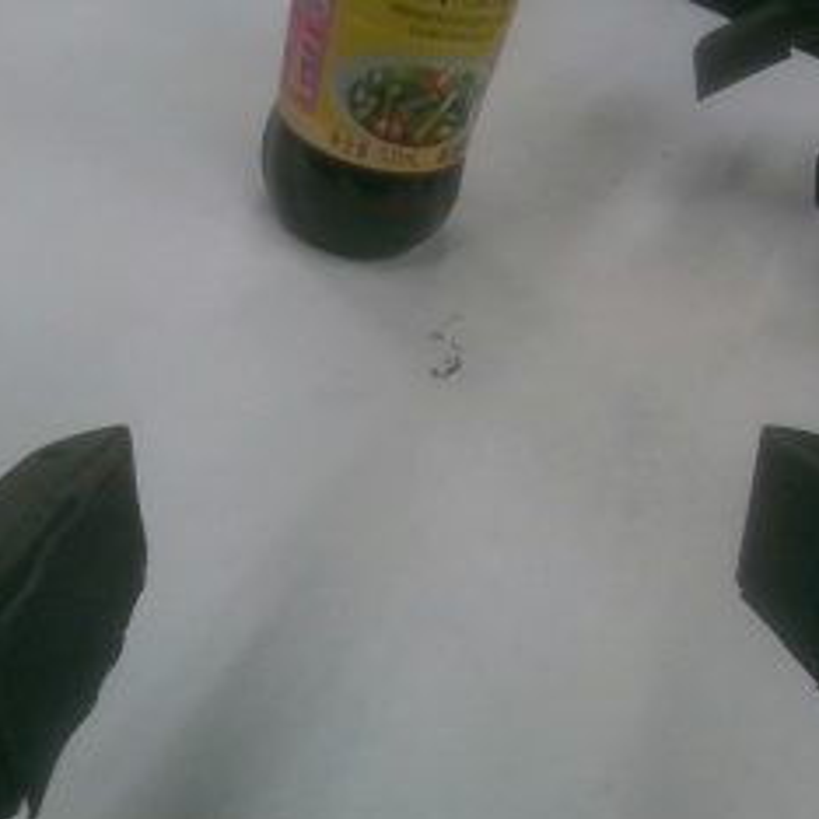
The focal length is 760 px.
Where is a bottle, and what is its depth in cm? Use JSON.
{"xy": [390, 61], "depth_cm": 19.3}
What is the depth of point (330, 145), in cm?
21.4
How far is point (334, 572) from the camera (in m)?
0.172
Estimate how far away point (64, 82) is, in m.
0.277
